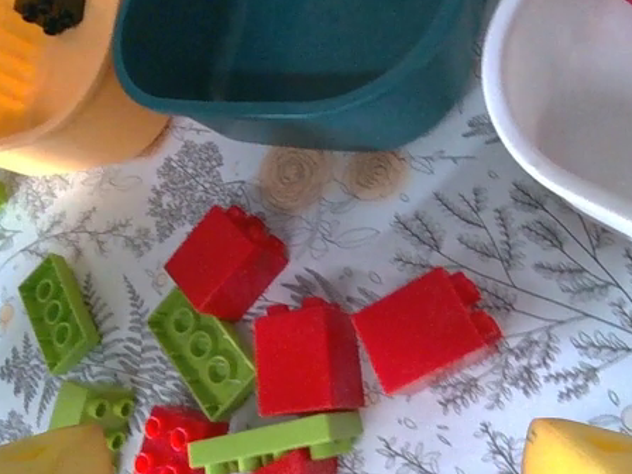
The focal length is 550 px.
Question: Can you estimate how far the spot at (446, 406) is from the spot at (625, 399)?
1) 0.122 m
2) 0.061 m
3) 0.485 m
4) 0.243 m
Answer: 2

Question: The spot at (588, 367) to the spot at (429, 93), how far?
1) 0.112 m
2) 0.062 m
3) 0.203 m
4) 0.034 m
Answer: 1

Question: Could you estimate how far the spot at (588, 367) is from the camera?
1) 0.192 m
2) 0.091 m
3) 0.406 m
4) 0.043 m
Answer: 1

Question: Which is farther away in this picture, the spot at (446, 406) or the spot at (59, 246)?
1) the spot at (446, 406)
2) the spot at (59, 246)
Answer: 2

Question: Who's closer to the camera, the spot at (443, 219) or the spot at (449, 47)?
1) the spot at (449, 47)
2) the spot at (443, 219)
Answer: 1

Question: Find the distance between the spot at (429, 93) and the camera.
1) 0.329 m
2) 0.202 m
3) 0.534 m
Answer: 2

